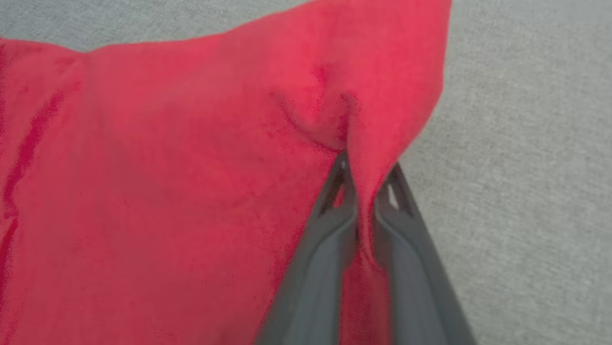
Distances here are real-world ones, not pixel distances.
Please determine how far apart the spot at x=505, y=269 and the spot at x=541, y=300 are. The actual distance between the spot at x=505, y=269 and the spot at x=541, y=300 is close to 0.019 m.
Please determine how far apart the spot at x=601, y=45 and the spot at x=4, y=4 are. The estimated distance from the spot at x=4, y=4 to the spot at x=601, y=45 is 0.369 m.
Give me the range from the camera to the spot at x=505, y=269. In camera coordinates, the spot at x=505, y=269 has a depth of 0.149 m.
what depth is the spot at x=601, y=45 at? Looking through the camera, the spot at x=601, y=45 is about 0.191 m away.
